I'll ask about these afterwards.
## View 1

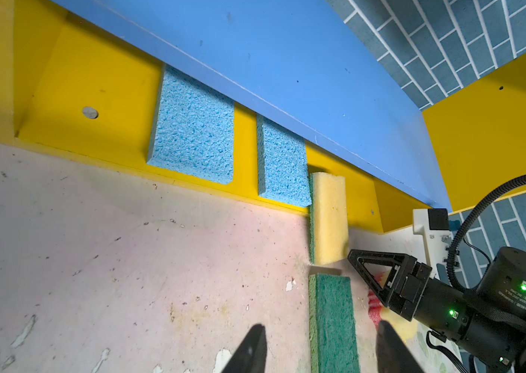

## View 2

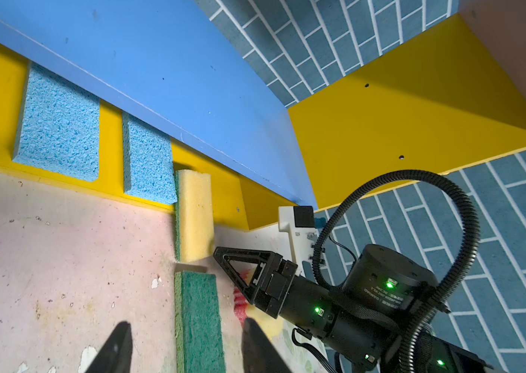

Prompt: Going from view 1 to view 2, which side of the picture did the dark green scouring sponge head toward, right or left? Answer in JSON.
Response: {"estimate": "left"}

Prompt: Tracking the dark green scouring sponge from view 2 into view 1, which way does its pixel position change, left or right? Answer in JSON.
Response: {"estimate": "right"}

